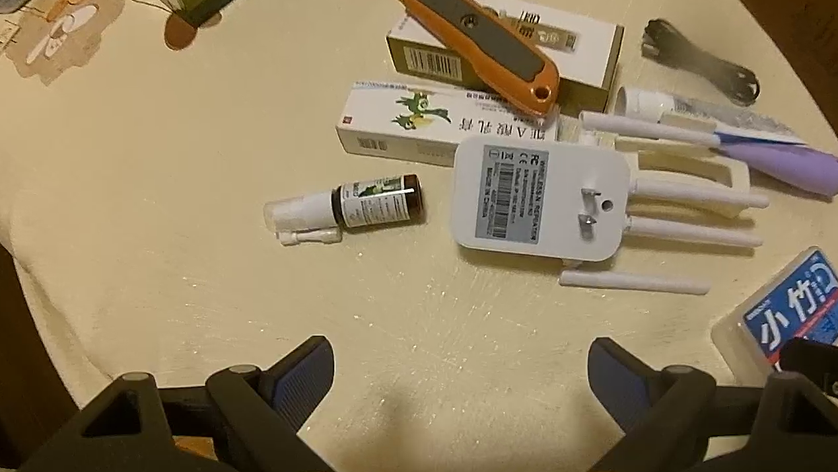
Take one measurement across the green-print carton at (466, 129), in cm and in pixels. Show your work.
True size ≈ 12.3 cm
Endpoints: (341, 114), (550, 139)
Size in the image = sqrt((550 - 341)^2 + (139 - 114)^2) = 210 px
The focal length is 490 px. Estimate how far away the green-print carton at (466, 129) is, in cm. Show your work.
Distance = focal length * true size / size in the image = 490 * 12.3 / 210 = 28.7 cm
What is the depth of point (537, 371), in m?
0.243
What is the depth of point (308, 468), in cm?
6.5
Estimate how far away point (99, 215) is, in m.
0.290
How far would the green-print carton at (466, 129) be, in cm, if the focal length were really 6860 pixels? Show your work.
Distance = focal length * true size / size in the image = 6860 * 12.3 / 210 = 401.8 cm
